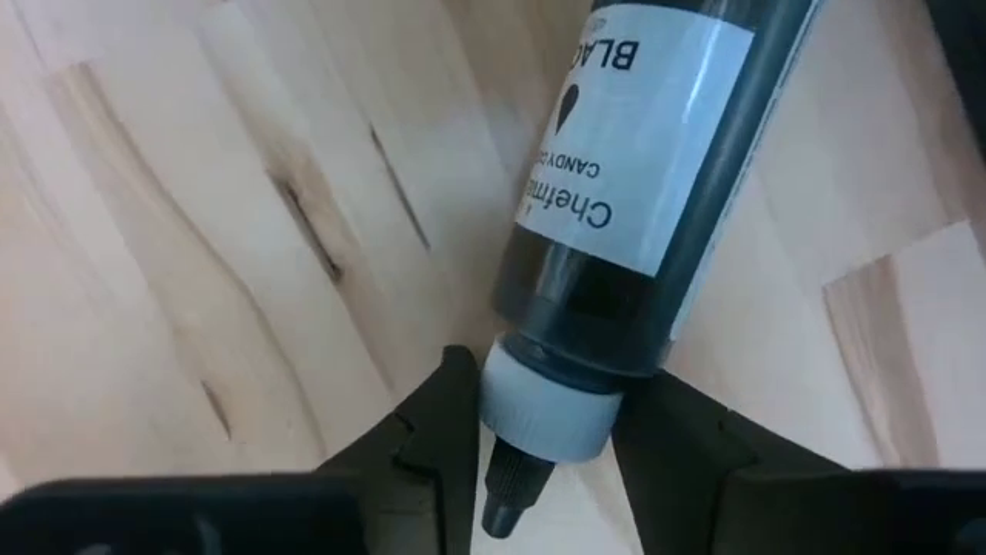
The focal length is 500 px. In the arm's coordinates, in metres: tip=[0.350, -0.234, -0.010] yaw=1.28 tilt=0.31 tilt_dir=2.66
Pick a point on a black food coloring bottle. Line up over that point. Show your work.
Black food coloring bottle: at (655, 170)
Going straight down, the gripper lands at: (544, 368)
Offset right in the image ≈ 0.010 m
Offset up in the image ≈ 0.036 m
Image right, in the arm's axes = (cos(yaw), sin(yaw)) = (cos(1.28), sin(1.28)) = (0.287, 0.958)
Image up, in the arm's axes = (-sin(yaw), cos(yaw)) = (-0.958, 0.287)
Move = offset right × image right + offset up × image up = 0.010 × (0.287, 0.958) + 0.036 × (-0.958, 0.287) = (-0.032, 0.020) m
New position = tip + move = (0.350, -0.234) + (-0.032, 0.020) = (0.318, -0.214) m
Distance to move = √((-0.032)² + 0.020²) = 0.038 m
Lined up before moving (within 0.02 m)? 0.038 ≥ 0.02, so no
